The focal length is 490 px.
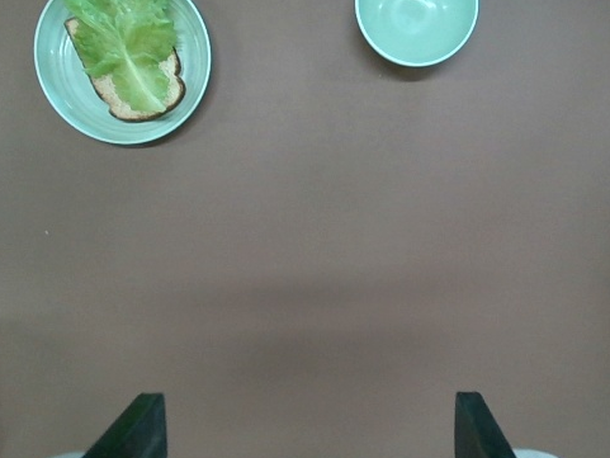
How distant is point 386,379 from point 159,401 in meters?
0.510

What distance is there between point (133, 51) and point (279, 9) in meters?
0.173

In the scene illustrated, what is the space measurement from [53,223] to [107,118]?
0.481 ft

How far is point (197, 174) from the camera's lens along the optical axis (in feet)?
1.984

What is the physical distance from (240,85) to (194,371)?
1.173ft

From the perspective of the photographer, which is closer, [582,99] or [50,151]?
[582,99]

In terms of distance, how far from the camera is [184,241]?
615 mm

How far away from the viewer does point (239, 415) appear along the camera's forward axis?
0.637 metres

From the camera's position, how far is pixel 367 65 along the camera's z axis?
57.8cm

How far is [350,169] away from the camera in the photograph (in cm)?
59.3

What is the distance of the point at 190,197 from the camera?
1.996 feet

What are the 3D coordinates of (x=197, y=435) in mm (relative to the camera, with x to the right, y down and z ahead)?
(-137, 264, 643)

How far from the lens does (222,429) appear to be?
64.0cm

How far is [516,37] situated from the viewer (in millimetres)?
564

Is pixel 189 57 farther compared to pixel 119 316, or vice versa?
pixel 119 316

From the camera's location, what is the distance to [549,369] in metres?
0.608

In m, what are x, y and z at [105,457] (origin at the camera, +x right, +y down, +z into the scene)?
(-0.047, 0.054, 0.120)

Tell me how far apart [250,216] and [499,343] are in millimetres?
350

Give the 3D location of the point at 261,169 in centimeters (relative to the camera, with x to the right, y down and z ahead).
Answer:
(-5.1, -7.2, 60.0)

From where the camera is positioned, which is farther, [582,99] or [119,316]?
[119,316]

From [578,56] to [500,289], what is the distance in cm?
30.0
